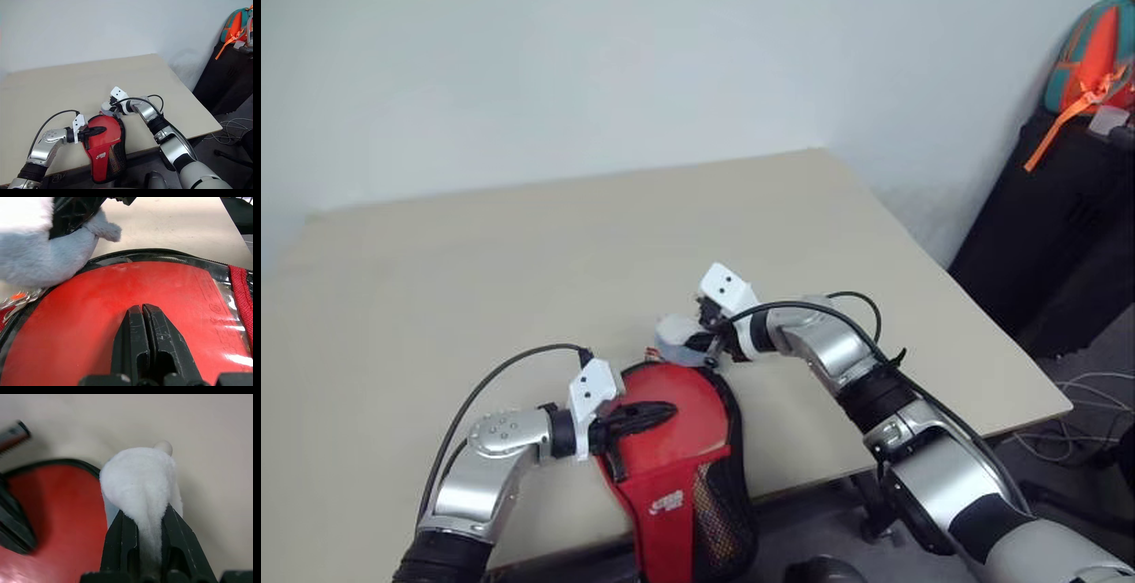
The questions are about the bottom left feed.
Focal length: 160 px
Please tell me the depth of the whitish wad near (138, 480) as seen from the camera. Roughly is fine. roughly 74 mm
Which is more close to camera, pixel (75, 549) or pixel (138, 529)? pixel (138, 529)
Need depth of pixel (155, 465) from the camera. Roughly is fine. roughly 81 mm
In the actual world, pixel (155, 465) is how far from the whitish wad near (138, 480)? Roughly is fine. roughly 14 mm
Which sits in front relative to the camera, pixel (78, 504) or pixel (129, 461)? pixel (129, 461)
Guess how far pixel (161, 576) is from the lens. Roughly is fine. roughly 67 mm
What's the distance to pixel (171, 529) from the camera position? Roughly is fine. roughly 65 mm
Estimate, in the real 3D scene, the distance from pixel (129, 461) to pixel (75, 549). Roughly is fine. roughly 94 mm
